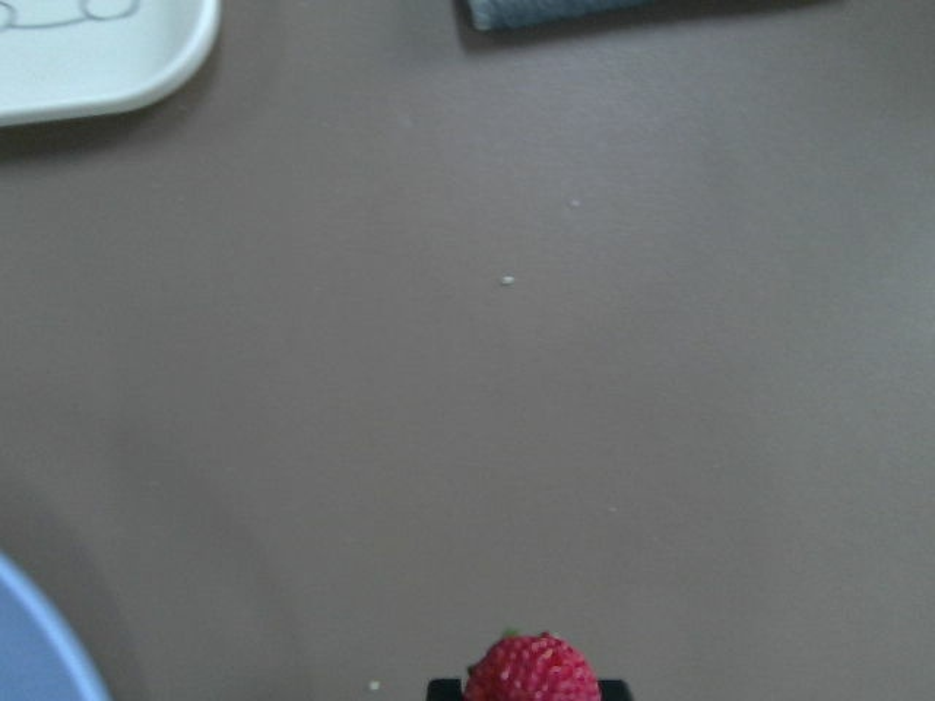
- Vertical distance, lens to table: 20cm
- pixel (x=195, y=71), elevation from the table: 0cm
